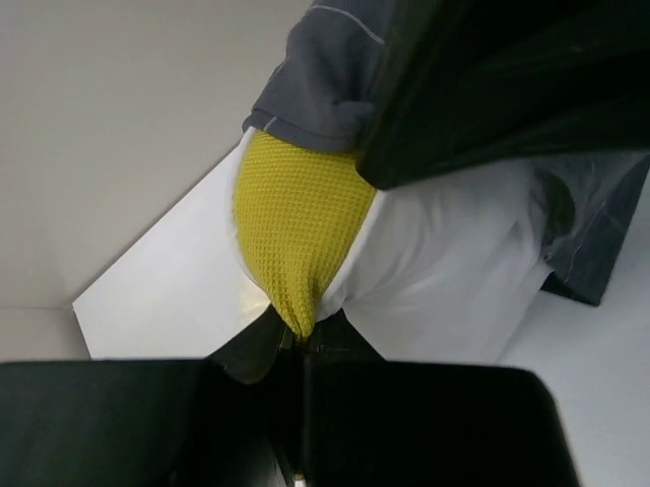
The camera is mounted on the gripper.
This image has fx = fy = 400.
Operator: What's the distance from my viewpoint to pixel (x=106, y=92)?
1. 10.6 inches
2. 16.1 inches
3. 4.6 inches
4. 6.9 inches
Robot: 2
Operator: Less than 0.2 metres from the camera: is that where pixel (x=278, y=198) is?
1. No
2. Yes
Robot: 2
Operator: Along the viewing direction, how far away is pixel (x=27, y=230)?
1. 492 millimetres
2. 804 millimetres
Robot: 1
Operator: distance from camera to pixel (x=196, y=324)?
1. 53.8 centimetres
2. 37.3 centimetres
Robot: 1
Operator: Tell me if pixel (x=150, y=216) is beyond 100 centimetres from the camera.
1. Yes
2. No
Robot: 2
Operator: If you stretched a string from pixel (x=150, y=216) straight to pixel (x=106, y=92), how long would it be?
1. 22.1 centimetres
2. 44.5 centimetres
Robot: 1
